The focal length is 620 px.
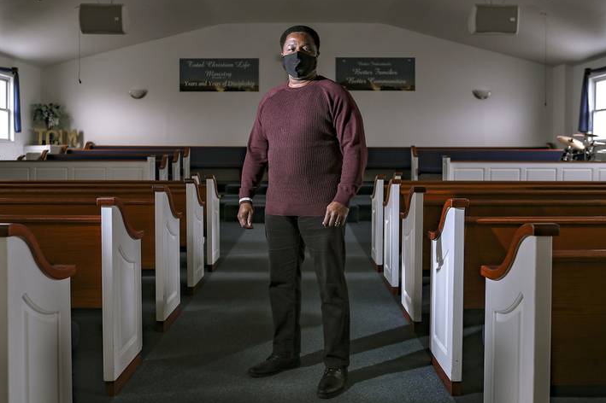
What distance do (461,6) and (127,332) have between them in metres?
8.36

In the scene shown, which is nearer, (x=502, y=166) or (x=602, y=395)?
(x=602, y=395)

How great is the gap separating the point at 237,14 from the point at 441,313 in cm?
943

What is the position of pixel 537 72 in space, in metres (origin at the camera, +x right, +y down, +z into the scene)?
(4.45, -2.46, 11.76)

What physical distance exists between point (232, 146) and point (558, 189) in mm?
8295

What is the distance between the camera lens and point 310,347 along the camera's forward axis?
2.91m

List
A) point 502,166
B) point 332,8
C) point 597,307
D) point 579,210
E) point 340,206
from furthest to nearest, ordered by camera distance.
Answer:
point 332,8
point 502,166
point 579,210
point 340,206
point 597,307

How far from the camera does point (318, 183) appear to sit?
2.31 metres

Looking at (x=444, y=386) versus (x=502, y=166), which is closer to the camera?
(x=444, y=386)

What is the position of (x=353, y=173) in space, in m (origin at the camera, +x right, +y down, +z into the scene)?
(0.18, -0.10, 2.22)

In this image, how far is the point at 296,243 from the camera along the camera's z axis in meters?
2.42

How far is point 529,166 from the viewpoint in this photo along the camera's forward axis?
766 centimetres

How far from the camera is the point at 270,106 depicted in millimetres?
2389

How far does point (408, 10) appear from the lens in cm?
1041

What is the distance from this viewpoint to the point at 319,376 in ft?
8.27

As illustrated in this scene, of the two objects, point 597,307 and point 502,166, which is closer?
point 597,307

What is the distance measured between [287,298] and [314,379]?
1.13ft

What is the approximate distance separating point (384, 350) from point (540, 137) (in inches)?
395

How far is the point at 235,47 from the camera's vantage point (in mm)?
11745

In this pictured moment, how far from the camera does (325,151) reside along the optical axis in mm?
2319

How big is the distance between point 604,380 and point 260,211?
6.23m

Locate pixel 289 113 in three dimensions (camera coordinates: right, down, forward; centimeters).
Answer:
(-5, -33, 233)

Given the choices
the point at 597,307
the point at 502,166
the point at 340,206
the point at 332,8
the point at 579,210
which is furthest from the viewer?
the point at 332,8
